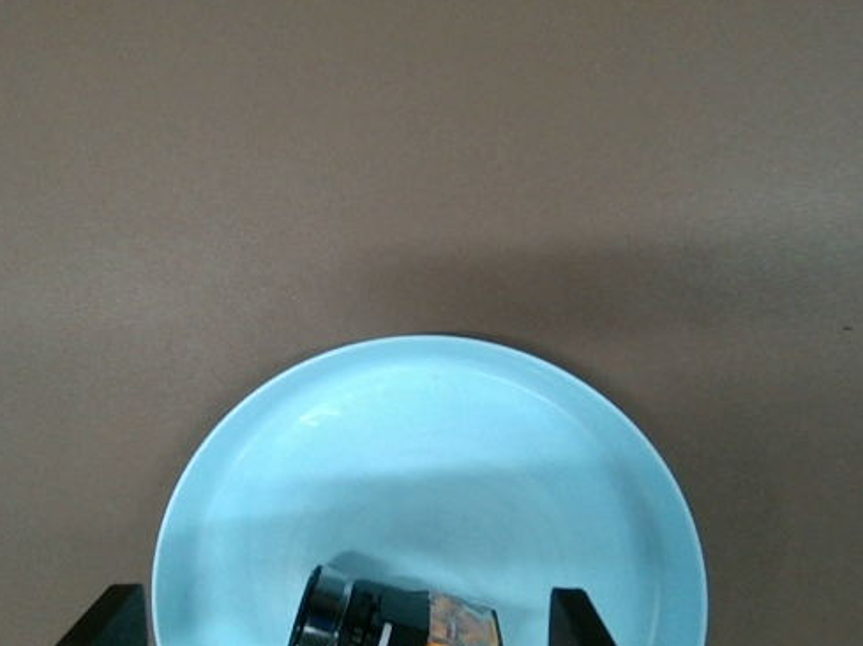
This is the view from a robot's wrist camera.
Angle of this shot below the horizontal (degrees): 88
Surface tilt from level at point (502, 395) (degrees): 16
